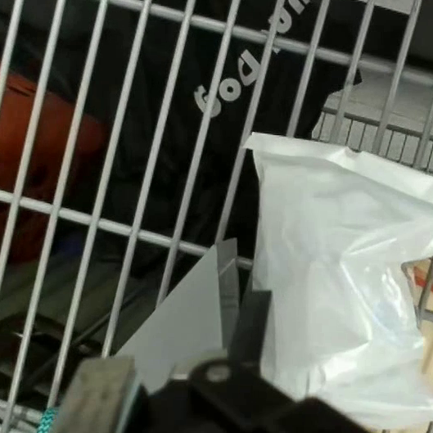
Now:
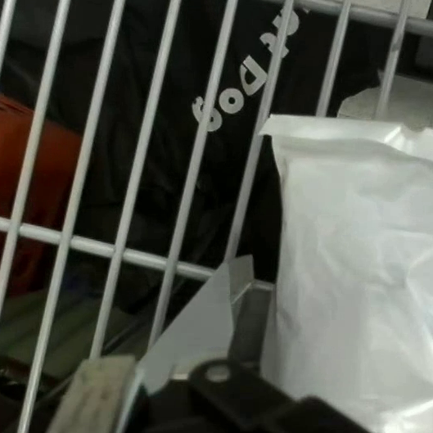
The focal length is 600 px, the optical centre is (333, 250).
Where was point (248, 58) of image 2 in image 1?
[245, 52]
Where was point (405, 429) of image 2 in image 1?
[341, 368]
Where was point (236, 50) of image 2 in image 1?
[235, 45]
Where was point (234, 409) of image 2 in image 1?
on the gripper
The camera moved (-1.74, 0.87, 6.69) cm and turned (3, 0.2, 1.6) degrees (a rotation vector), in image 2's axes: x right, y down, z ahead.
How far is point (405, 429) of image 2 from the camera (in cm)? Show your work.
In image 1: (341, 368)
Lens distortion: small
With the camera's turn undone = (341, 368) rotated by (-3, -0.2, -1.6) degrees = (343, 401)
Parallax in x = 343 - 405 = -62 px
Pixels from centre = 343 - 333 = 10 px
Depth = (focal length × move right - pixels from centre × move ahead) / parallax = (600 × (-1.74) - 10 × 6.69) / (-62) = (-1044 - 66.9) / (-62) = -1110.9 / (-62) = 17.9 cm
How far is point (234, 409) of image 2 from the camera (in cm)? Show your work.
In image 1: it moves with the camera, so can't triangulate
Estimated depth ≈ 10.6 cm
